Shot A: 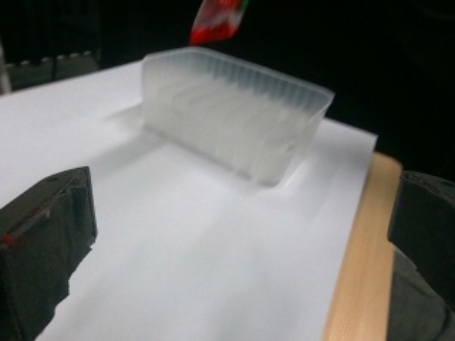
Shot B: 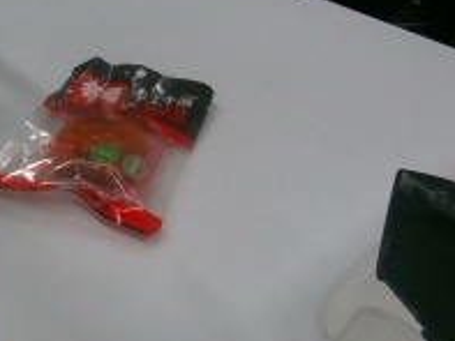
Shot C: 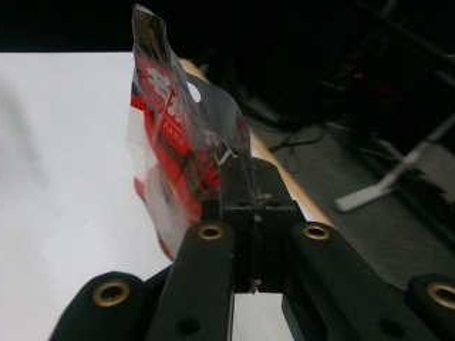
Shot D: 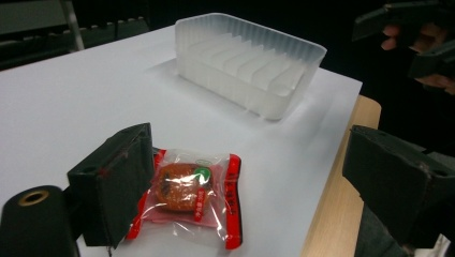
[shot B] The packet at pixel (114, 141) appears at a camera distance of 12.3 inches.
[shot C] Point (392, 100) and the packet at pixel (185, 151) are 66.9 inches apart.
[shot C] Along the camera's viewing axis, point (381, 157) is 77.2 inches out.
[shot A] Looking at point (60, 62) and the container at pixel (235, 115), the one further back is point (60, 62).
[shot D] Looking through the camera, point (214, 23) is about 17.9 inches away.
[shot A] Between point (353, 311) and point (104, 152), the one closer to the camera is point (353, 311).
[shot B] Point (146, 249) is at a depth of 11.1 inches.
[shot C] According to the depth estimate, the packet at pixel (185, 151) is 5.2 inches from the camera.
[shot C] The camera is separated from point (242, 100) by 69.4 inches.
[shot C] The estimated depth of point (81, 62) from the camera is 22.9 inches.
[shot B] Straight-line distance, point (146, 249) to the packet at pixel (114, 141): 3.0 inches.
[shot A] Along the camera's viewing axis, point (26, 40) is 81.1 inches out.
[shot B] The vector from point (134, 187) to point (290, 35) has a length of 11.1 inches.
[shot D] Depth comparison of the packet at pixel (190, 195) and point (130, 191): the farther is the packet at pixel (190, 195).
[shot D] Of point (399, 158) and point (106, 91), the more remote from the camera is point (106, 91).
